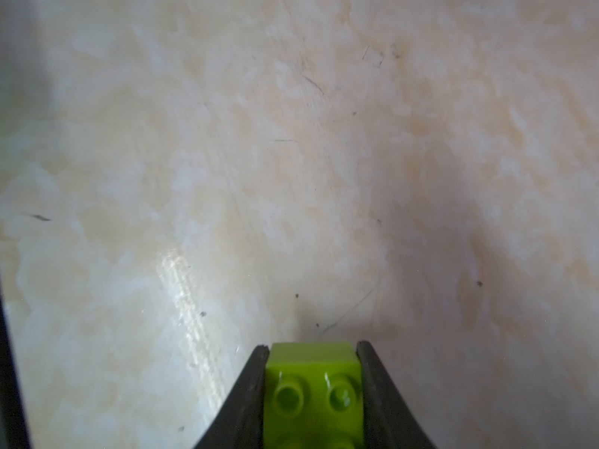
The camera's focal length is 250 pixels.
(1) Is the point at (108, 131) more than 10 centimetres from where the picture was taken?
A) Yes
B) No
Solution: A
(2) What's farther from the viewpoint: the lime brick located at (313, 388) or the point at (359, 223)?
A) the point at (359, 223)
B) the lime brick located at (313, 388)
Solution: A
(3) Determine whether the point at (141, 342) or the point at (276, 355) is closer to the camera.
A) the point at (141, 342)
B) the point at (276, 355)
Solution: B
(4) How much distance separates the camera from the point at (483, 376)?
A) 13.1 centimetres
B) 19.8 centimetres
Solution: A
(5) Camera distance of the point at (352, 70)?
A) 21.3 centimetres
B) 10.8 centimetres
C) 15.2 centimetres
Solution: C
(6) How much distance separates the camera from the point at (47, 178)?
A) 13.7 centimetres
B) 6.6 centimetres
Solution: A
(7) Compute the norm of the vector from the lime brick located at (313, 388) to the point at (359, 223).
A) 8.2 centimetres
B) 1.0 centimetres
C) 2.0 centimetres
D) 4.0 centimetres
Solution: A
